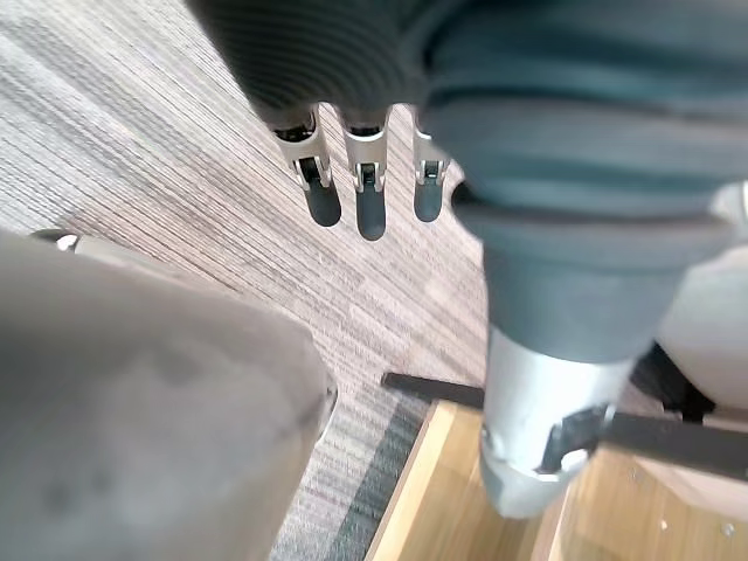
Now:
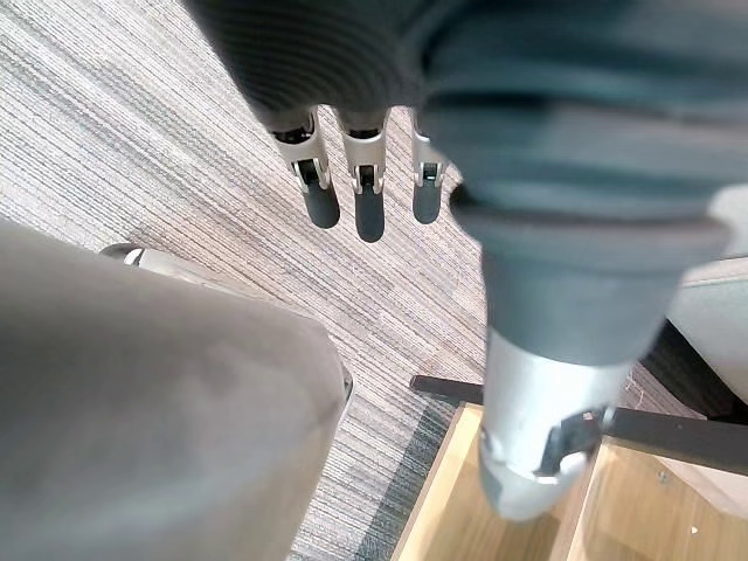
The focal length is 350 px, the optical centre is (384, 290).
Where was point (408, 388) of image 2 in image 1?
[379, 385]
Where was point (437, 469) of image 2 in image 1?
[410, 468]
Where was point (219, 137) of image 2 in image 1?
[164, 109]
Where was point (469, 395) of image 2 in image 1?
[442, 392]
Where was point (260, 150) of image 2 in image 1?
[212, 125]
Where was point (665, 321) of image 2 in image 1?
hidden
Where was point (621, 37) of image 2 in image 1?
on the gripper
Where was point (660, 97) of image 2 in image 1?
on the gripper
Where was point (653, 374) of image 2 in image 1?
hidden
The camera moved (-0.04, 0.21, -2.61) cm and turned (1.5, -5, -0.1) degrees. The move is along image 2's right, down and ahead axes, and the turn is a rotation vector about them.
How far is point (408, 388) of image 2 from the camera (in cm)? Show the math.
In image 1: (379, 385)
Lens distortion: small
Corrected for the turn = (379, 385) rotated by (-1.5, 5, 0.1) degrees = (409, 395)
Disparity in y = 395 - 388 = 7 px, too small to triangulate
Estimated depth ≈ 49.2 cm
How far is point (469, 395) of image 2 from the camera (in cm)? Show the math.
In image 1: (442, 392)
Lens distortion: small
Corrected for the turn = (442, 392) rotated by (-1.5, 5, 0.1) degrees = (474, 404)
Disparity in y = 404 - 395 = 9 px, too small to triangulate
Estimated depth ≈ 38.8 cm
